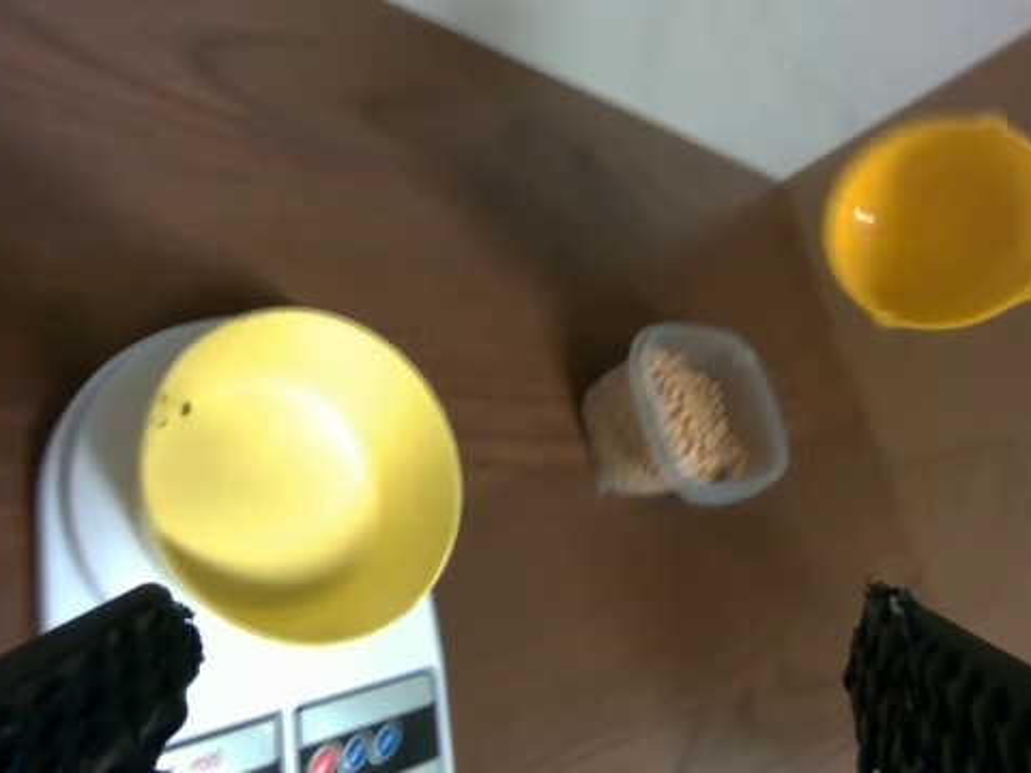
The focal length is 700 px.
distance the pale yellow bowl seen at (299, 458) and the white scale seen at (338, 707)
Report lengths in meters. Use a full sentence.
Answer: As the crow flies, the pale yellow bowl seen at (299, 458) to the white scale seen at (338, 707) is 0.103 metres.
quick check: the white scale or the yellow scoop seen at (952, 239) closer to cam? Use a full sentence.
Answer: Of the white scale and the yellow scoop seen at (952, 239), nearest the camera position is the yellow scoop.
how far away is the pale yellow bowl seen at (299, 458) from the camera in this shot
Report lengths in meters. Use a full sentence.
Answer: The distance between the lens and the pale yellow bowl seen at (299, 458) is 0.285 metres.
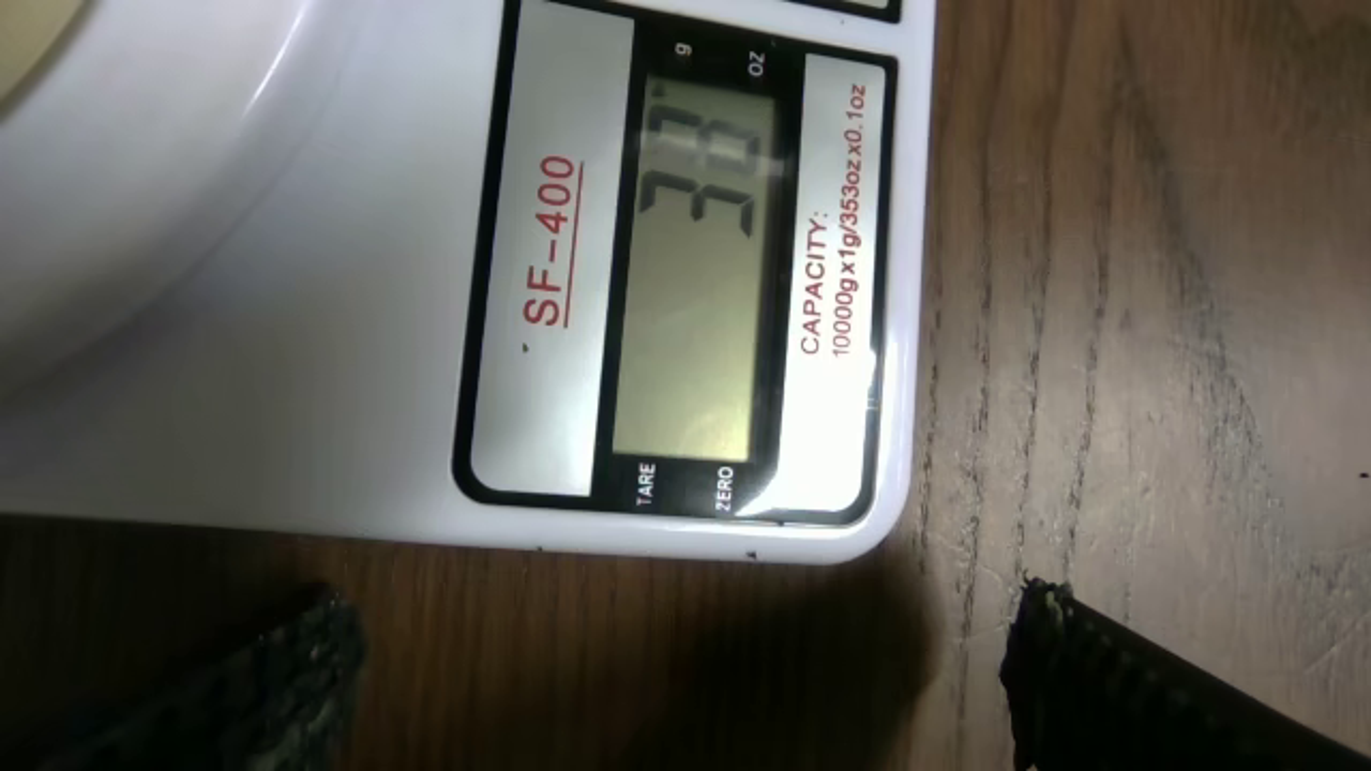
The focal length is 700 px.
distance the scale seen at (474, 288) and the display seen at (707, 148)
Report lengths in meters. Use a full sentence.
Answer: As the crow flies, the scale seen at (474, 288) to the display seen at (707, 148) is 0.037 metres.
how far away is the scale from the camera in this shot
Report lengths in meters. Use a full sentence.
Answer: The distance between the lens and the scale is 0.090 metres.
